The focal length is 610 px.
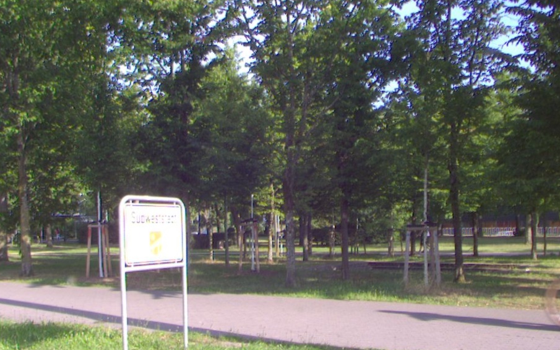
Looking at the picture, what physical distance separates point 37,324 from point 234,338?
3.15 metres

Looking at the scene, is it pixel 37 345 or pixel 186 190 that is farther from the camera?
pixel 186 190

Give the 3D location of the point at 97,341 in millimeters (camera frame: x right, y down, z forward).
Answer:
(-2264, 1979, 7296)

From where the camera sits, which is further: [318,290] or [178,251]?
[318,290]

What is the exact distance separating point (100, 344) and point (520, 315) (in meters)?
5.88

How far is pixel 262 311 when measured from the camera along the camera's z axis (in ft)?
31.1

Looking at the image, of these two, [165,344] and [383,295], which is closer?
[165,344]

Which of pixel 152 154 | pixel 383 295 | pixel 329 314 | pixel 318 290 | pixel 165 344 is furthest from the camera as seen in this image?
pixel 152 154

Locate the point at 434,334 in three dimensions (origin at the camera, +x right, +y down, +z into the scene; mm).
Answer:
(1927, 1915, 7481)

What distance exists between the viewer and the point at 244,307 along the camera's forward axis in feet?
32.9

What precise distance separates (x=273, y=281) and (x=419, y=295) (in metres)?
4.76

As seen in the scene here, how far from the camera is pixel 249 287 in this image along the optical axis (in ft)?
42.7

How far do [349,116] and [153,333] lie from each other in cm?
944

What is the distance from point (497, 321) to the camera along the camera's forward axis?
8.35 metres

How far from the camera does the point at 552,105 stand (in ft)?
35.3

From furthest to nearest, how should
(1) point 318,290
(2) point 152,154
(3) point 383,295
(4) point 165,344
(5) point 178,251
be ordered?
(2) point 152,154, (1) point 318,290, (3) point 383,295, (4) point 165,344, (5) point 178,251

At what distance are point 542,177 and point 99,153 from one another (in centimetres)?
1103

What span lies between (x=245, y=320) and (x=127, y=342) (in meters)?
2.12

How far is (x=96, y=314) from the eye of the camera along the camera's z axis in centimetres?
967

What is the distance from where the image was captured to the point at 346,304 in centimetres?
1012

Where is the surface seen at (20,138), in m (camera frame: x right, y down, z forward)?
(-7.65, -1.04, 17.80)

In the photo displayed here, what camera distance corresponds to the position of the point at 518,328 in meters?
7.84

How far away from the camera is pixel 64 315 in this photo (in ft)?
31.4
